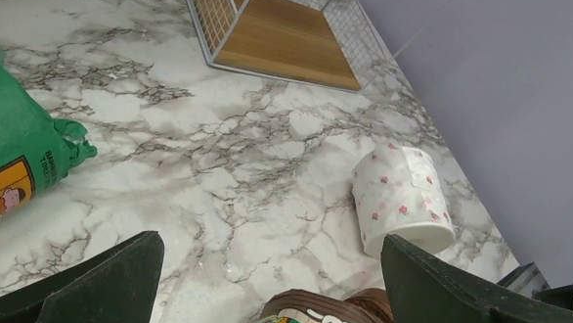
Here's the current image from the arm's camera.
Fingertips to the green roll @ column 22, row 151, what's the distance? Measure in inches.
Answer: 7.5 in
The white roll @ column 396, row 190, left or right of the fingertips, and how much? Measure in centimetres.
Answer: Right by 14.2 cm
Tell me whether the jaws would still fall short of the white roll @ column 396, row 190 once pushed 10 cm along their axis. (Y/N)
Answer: Y
